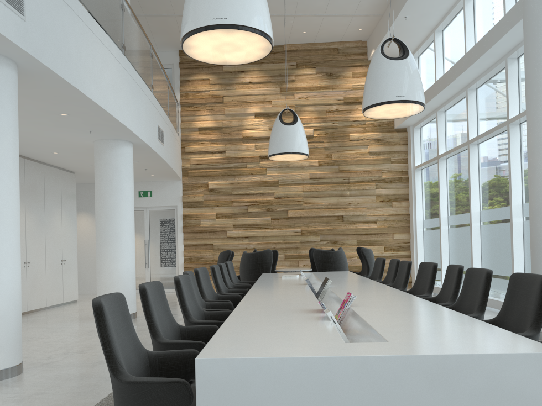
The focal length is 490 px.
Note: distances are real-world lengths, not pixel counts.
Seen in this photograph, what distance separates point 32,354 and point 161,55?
401 inches

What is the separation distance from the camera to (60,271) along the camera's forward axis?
10.8m

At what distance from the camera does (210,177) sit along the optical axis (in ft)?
44.5

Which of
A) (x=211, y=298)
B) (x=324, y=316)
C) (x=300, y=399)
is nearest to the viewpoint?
(x=300, y=399)

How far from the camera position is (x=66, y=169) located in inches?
448

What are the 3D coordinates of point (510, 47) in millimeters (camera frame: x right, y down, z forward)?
(3832, -2474, 8073)

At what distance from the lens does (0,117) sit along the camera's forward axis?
15.5ft

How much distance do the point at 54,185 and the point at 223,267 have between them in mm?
5522

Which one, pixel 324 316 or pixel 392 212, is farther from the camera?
pixel 392 212

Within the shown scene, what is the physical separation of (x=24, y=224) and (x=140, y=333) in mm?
4190

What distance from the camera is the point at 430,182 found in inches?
485

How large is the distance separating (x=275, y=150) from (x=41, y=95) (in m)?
5.09

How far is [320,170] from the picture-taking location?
1338cm

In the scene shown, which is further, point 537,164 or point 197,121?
point 197,121

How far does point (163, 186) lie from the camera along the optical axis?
13628 mm

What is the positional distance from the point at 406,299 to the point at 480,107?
6965 mm

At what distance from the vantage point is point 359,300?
13.0ft

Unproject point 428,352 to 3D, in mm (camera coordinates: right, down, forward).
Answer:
(650, 618, 1987)

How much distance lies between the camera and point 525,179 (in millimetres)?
8014

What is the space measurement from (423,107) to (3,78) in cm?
519

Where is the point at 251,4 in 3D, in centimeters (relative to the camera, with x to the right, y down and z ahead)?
(-17, -175, 446)

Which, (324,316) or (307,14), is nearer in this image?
(324,316)

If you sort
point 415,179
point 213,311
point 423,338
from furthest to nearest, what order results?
1. point 415,179
2. point 213,311
3. point 423,338
